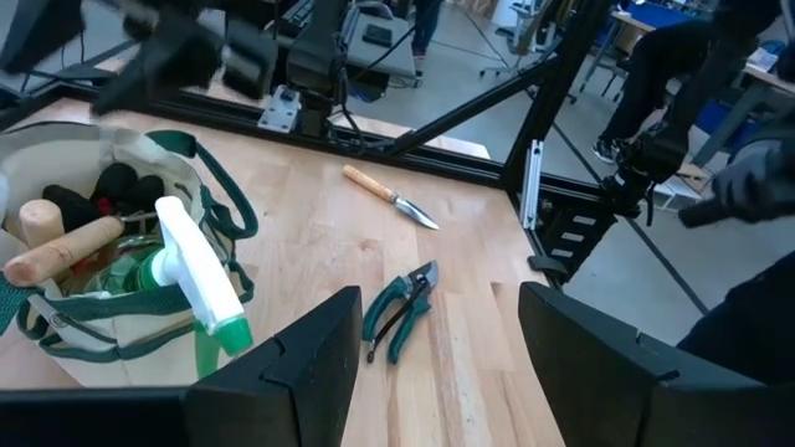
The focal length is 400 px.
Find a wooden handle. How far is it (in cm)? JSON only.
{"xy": [54, 256], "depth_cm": 20.1}
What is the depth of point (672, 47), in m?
0.618
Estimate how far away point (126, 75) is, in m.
0.230
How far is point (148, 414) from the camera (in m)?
0.036
